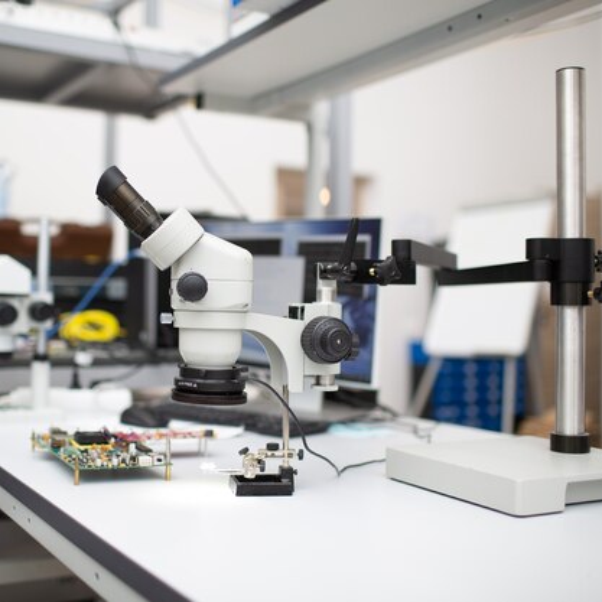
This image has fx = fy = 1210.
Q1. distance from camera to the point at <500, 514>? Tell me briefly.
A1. Approximately 4 feet.

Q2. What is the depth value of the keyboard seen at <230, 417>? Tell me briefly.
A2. Depth: 6 feet.

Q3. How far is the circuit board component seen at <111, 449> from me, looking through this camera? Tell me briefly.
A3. Roughly 5 feet from the viewpoint.

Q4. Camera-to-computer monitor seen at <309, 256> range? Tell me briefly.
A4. Maybe 6 feet.

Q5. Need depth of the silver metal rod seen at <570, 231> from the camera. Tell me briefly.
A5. Close to 5 feet.

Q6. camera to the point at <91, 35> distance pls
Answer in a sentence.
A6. That's 7 feet.

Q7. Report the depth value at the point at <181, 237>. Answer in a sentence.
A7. Its depth is about 4 feet.

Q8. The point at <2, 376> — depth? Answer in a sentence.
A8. That's 7 feet.

